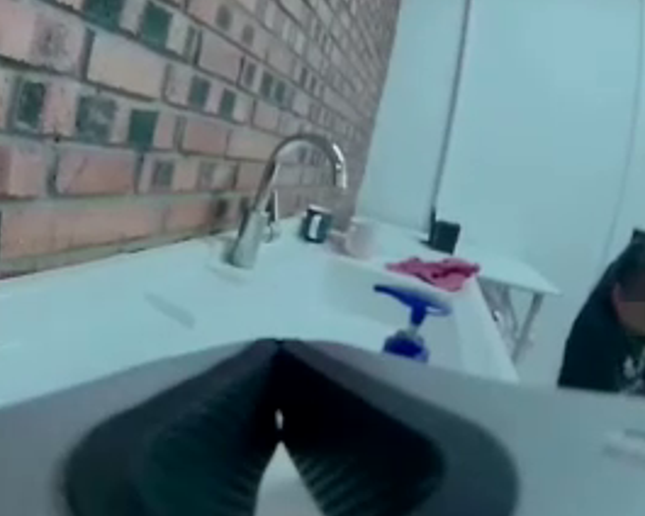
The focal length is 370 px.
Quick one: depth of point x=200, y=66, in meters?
0.431 meters.
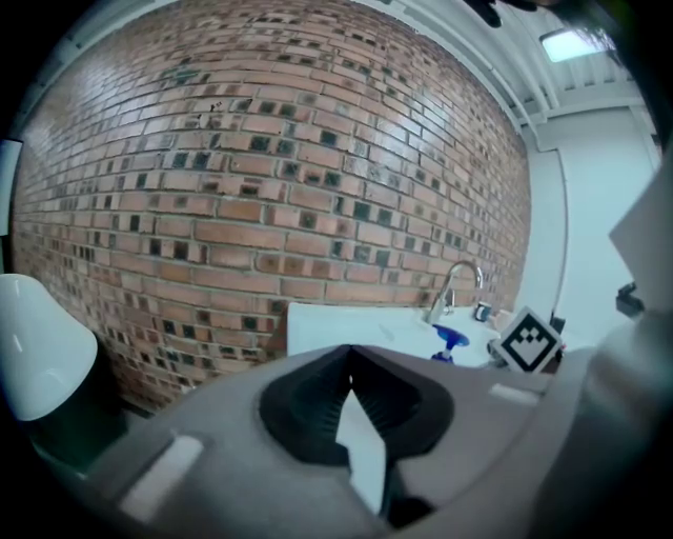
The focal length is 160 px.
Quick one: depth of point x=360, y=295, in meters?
0.485 meters.
